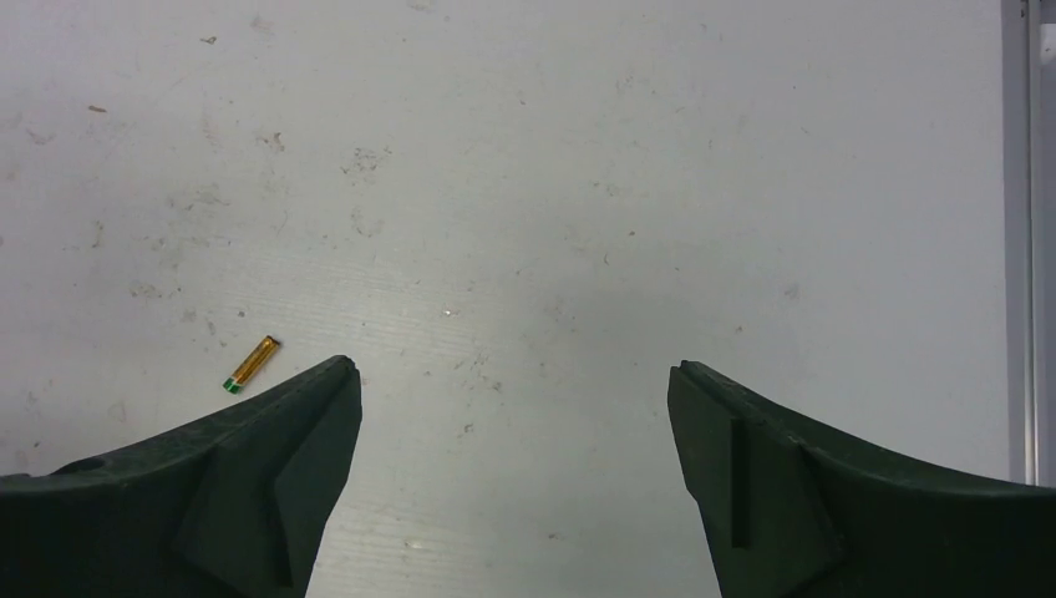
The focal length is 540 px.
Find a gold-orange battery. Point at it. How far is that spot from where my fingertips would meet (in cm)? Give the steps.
Where the fingertips would meet: at (513, 364), depth ≈ 14.9 cm
Gold-orange battery: at (269, 345), depth ≈ 35.5 cm
Ahead = object depth − fingertip depth = 35.5 − 14.9 = 20.6 cm
Right of the fingertips ≈ -16.5 cm
Down from the fingertips ≈ 1.3 cm
Total distance = √(ahead² + right² + down²) = √(20.6² + (-16.5)² + 1.3²) = 26.4 cm
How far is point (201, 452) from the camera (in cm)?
7.8
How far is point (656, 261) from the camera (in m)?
0.404
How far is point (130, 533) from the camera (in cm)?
6.1
